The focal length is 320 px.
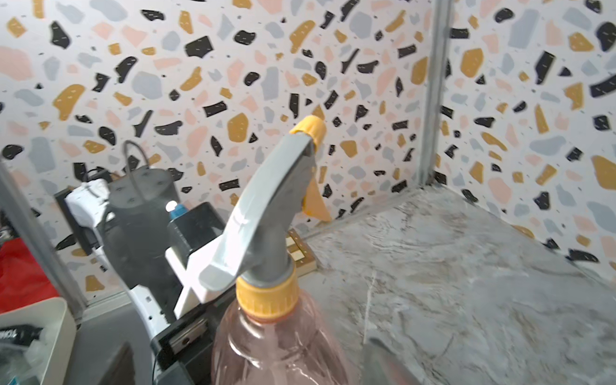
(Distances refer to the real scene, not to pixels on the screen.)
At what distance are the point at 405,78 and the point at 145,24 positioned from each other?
0.641 metres

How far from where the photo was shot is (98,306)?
689 millimetres

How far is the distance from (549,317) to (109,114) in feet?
2.914

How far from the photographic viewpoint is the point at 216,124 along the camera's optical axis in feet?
2.255

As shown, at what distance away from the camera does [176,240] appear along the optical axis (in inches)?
7.38

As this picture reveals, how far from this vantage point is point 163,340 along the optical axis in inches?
8.11

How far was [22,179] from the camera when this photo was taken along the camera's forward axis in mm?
531

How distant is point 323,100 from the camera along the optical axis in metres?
0.792

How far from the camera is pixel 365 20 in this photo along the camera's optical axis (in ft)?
2.465

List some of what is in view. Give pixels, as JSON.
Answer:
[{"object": "grey-and-orange nozzle", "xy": [268, 214]}]

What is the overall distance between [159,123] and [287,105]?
0.983ft

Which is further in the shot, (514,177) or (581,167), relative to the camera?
(514,177)

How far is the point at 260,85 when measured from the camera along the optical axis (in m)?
0.701

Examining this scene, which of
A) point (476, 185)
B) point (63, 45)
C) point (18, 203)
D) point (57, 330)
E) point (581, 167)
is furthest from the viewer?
point (476, 185)

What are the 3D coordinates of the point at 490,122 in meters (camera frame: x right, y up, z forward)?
(0.412, 0.156, 0.832)

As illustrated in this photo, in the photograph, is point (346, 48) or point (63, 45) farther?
point (346, 48)

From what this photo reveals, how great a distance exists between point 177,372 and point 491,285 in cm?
68.7

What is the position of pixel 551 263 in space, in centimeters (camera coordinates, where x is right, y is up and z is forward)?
(48.0, -13.2, 76.0)
